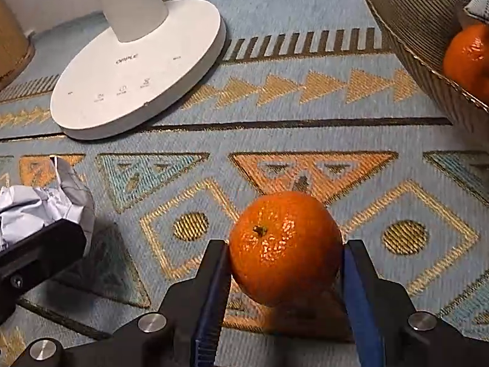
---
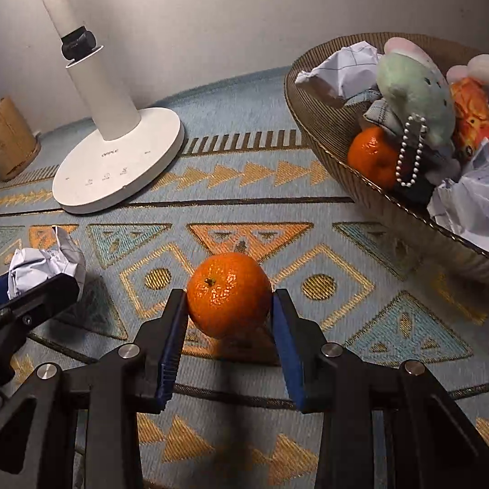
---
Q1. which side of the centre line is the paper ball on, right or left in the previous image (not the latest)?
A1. left

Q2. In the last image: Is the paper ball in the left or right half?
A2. left

